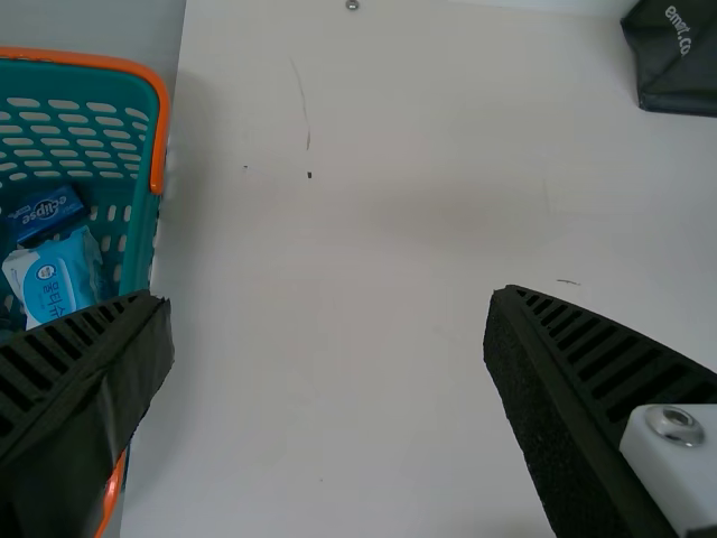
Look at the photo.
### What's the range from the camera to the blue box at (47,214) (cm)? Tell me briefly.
Measured from the camera, the blue box at (47,214) is 47.9 centimeters away.

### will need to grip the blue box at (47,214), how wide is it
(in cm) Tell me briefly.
From the image, the width of the blue box at (47,214) is estimated at 4.8 centimeters.

